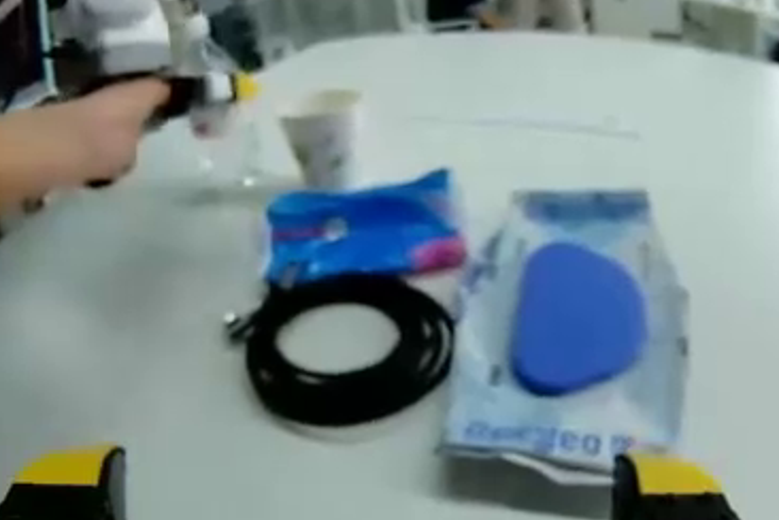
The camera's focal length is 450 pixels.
Prompt: If the blue packet at 365,229 were nudged slightly rightward in the image, would it get farther sideways from the bottle at 216,103?
Response: yes

Prompt: Sweeping your gaze from the left side of the picture, which of the blue packet at 365,229 or the bottle at 216,103 would you notice later?
Response: the blue packet

